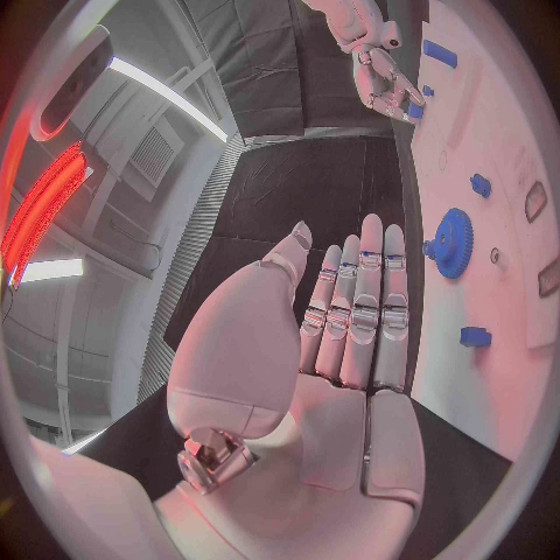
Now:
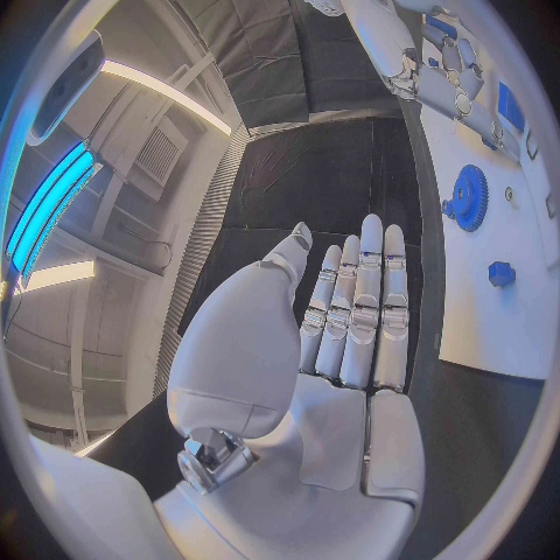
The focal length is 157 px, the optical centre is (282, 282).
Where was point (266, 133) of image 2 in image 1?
[261, 144]
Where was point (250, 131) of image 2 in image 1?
[245, 140]
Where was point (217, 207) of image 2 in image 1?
[209, 213]
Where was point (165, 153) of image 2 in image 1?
[160, 154]
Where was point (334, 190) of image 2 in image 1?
[324, 207]
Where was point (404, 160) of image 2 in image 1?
[395, 180]
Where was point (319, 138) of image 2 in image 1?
[312, 153]
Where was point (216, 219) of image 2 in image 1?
[207, 226]
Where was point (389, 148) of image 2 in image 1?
[380, 168]
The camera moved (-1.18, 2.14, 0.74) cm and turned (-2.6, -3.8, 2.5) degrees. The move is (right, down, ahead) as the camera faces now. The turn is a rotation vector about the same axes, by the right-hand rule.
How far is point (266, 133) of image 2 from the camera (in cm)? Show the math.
Match in image 1: (261, 144)
Lens distortion: too large to triangulate
Depth by eye ≈ 118.9 cm
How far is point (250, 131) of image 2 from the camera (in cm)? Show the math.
Match in image 1: (245, 140)
Lens distortion: too large to triangulate
Depth by eye ≈ 133.8 cm
